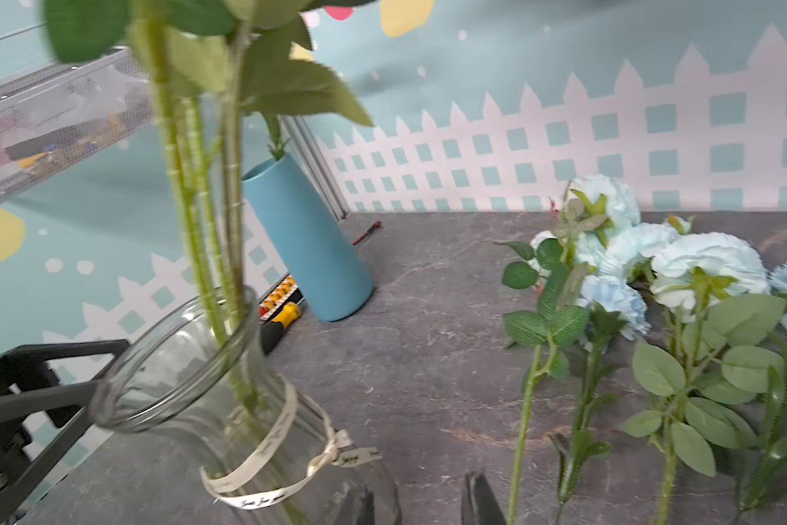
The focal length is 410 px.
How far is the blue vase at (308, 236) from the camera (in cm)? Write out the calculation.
True size: about 8.4 cm
Edges: (279, 254), (335, 221)
Apparent size = sqrt((335 - 279)^2 + (254 - 221)^2) = 65 px
Distance from the camera = focal length * true size / apparent size = 410 * 8.4 / 65 = 53.0 cm
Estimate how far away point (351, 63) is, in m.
0.701
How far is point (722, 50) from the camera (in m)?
0.408
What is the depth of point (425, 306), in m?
0.538
